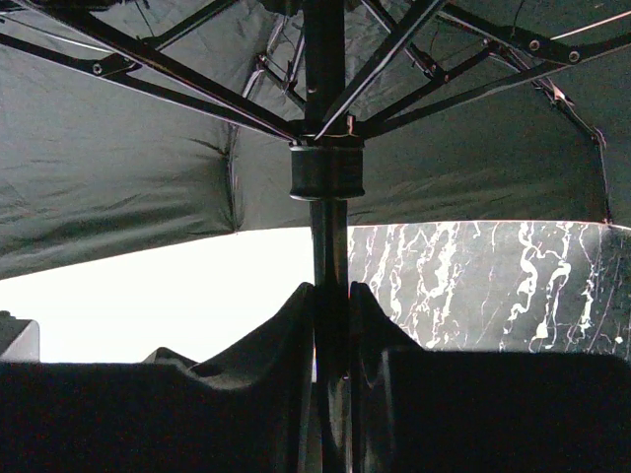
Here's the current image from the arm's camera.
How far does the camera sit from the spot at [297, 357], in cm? Somewhere near 9.0 centimeters.
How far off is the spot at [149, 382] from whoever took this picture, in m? Close to 0.034 meters.
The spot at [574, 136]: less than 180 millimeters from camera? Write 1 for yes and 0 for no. 0
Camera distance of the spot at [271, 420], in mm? That's 62 millimeters.
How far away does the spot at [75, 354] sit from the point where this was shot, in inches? Estimated at 25.1 inches.
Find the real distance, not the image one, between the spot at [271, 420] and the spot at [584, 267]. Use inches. Looks like 19.8 inches.
